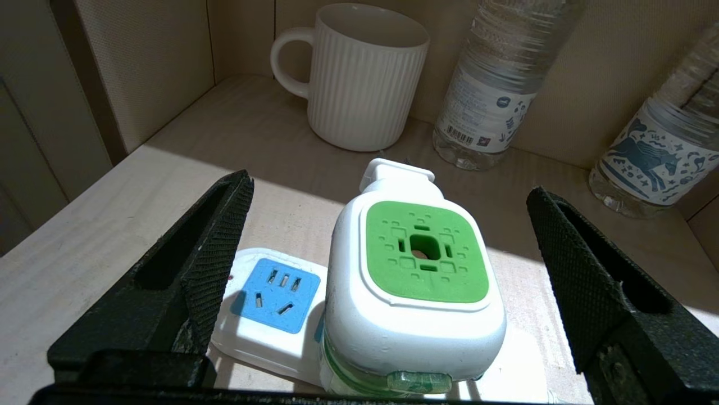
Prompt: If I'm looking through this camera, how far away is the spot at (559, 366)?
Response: 7.6 in

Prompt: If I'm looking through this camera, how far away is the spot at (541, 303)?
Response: 8.8 in

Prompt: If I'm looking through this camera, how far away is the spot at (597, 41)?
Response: 11.3 in

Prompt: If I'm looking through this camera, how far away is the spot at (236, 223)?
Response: 4.4 in

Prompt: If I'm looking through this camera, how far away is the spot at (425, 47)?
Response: 10.5 in

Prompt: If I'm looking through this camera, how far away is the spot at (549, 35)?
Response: 9.4 in

